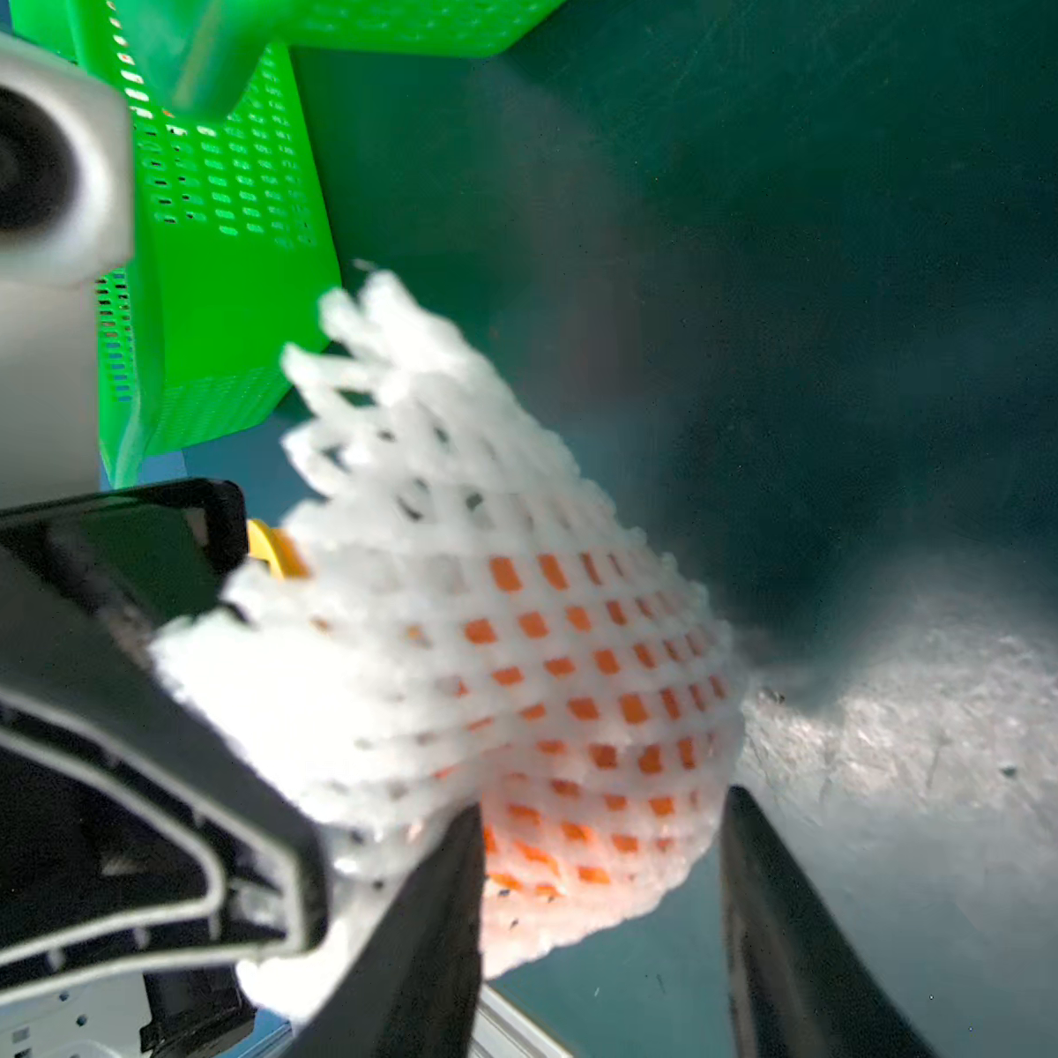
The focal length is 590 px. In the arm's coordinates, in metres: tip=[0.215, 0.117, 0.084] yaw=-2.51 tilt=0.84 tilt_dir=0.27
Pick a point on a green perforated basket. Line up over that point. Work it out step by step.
Green perforated basket: at (232, 270)
Where the gripper would land: (608, 823)
Error right in the picture ~ -0.251 m
Error up in the picture ~ 0.107 m
Picture right, in the arm's axes = (cos(yaw), sin(yaw)) = (cos(-2.51), sin(-2.51)) = (-0.807, -0.590)
Picture up, in the arm's axes = (-sin(yaw), cos(yaw)) = (0.590, -0.807)
Move = error right * picture right + error up * picture up = -0.251 * (-0.807, -0.590) + 0.107 * (0.590, -0.807) = (0.266, 0.062) m
New position = tip + move = (0.215, 0.117) + (0.266, 0.062) = (0.481, 0.179) m
Length of the move = sqrt(0.266**2 + 0.062**2) = 0.273 m
Lined up to begin with (within 0.02 m)? 0.273 >= 0.02, so no
